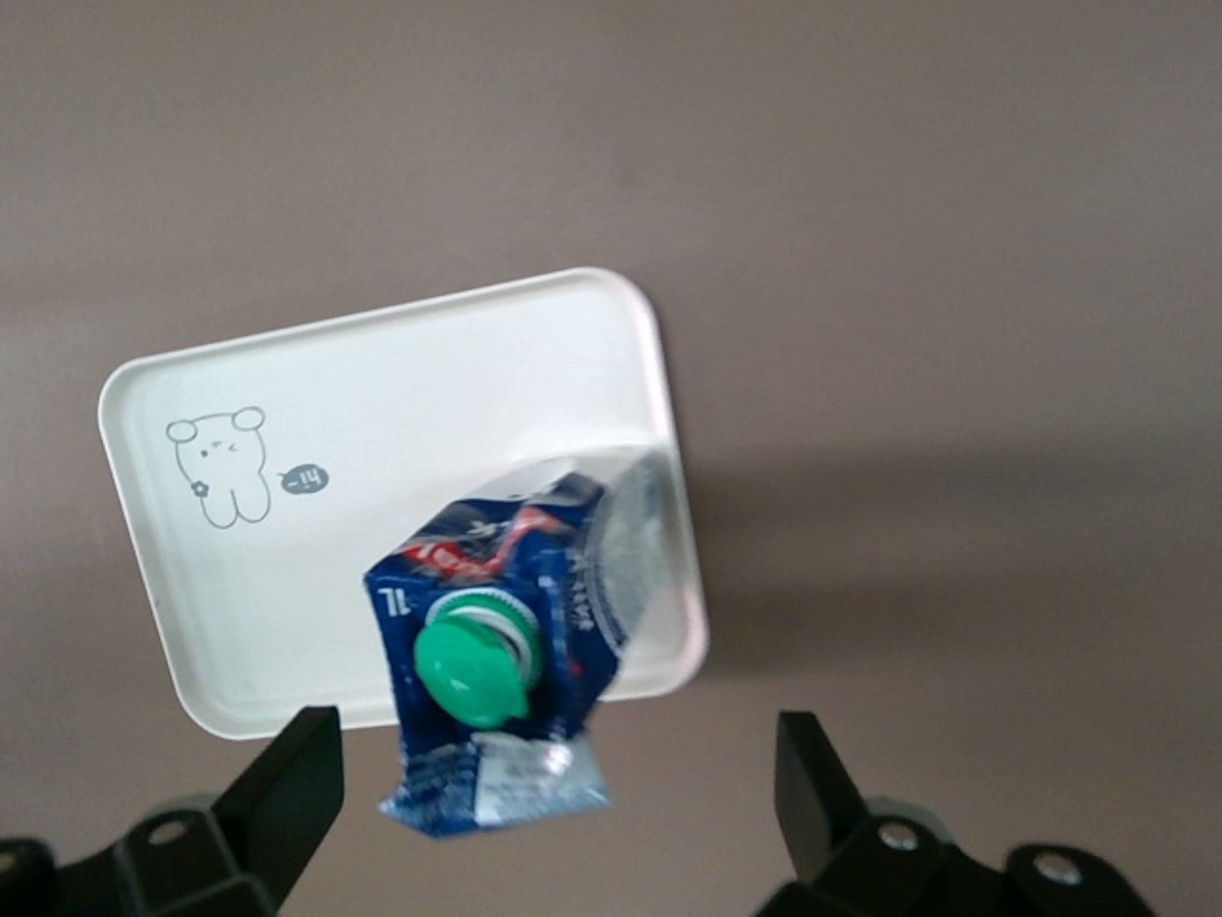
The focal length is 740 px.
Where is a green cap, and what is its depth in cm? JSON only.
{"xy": [468, 667], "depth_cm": 19.9}
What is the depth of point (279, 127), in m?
0.37
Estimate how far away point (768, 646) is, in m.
0.39
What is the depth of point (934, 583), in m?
0.37
